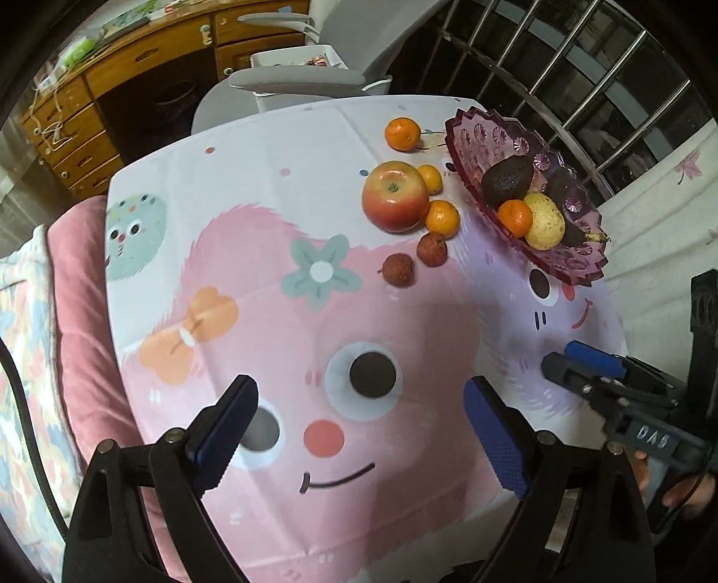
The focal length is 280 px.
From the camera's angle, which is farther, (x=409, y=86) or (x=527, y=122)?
(x=409, y=86)

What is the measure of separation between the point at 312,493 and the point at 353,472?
4.2 centimetres

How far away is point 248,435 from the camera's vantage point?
20.2cm

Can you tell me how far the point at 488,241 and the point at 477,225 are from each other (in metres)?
0.02

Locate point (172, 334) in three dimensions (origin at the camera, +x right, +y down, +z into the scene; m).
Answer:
(-0.170, 0.028, 0.212)

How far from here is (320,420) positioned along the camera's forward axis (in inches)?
8.52

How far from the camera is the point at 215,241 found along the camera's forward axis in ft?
0.80

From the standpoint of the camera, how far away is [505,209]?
265 mm

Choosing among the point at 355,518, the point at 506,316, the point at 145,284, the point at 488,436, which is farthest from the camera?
the point at 506,316

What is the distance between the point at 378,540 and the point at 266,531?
10.5cm

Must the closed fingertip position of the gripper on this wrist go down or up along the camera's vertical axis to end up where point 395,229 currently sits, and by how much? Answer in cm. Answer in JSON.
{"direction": "up", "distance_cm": 10.7}

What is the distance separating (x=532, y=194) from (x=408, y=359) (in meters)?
0.26

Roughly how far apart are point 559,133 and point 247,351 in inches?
27.12

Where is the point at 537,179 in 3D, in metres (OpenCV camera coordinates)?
(0.284, -0.197, 0.336)

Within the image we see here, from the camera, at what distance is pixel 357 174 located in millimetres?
295

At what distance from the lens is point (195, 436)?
6.9 cm

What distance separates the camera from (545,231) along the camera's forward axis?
26.2 cm

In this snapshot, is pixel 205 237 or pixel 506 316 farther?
pixel 506 316

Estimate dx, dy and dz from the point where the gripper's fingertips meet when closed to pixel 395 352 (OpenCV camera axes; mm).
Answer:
(34, 9, 114)

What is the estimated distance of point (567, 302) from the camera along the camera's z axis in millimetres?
304

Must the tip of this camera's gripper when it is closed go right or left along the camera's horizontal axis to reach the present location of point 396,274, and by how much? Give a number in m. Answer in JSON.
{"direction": "right", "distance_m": 0.034}

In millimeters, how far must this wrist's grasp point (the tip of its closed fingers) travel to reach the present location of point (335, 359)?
105

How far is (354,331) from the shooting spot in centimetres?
24.3

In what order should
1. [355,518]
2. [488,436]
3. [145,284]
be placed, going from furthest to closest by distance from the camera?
[145,284] → [355,518] → [488,436]

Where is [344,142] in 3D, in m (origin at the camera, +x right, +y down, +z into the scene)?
(-0.017, -0.205, 0.308)

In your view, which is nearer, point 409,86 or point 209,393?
point 209,393

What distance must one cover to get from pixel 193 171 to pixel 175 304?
0.17 metres
